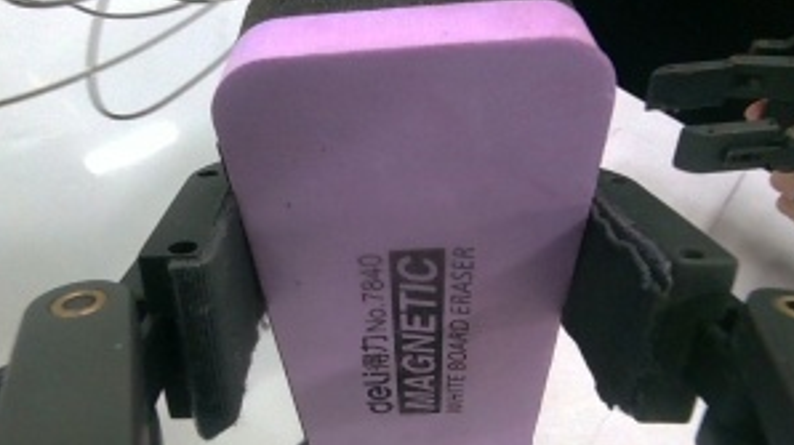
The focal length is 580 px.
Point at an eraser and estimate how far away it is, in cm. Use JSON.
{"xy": [411, 230], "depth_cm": 9.3}
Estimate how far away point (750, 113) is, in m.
0.340
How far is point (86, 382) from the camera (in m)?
0.062
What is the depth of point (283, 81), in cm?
7.7
